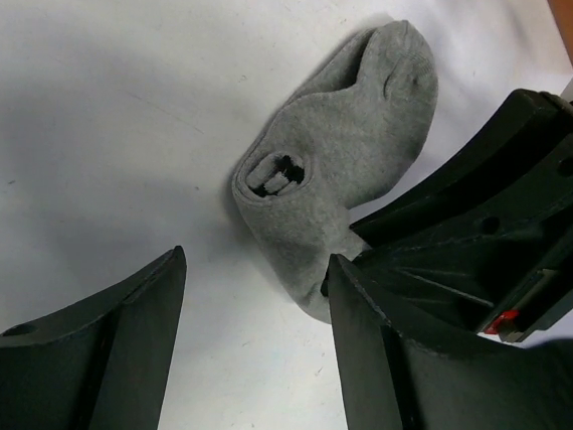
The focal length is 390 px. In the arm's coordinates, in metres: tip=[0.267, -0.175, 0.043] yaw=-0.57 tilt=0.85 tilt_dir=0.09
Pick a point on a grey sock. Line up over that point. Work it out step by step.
Grey sock: at (339, 145)
Going straight down, the gripper lands at: (205, 230)
Offset right in the image ≈ 0.076 m
Offset up in the image ≈ 0.028 m
Image right, in the arm's axes = (cos(yaw), sin(yaw)) = (cos(-0.57), sin(-0.57)) = (0.842, -0.540)
Image up, in the arm's axes = (-sin(yaw), cos(yaw)) = (0.540, 0.842)
Move = offset right · image right + offset up · image up = 0.076 · (0.842, -0.540) + 0.028 · (0.540, 0.842) = (0.079, -0.017) m
Goal = tip + move = (0.267, -0.175) + (0.079, -0.017) = (0.346, -0.192) m
Distance to move = √(0.079² + (-0.017)²) = 0.081 m
Lined up already (within 0.02 m)? 0.081 ≥ 0.02, so no
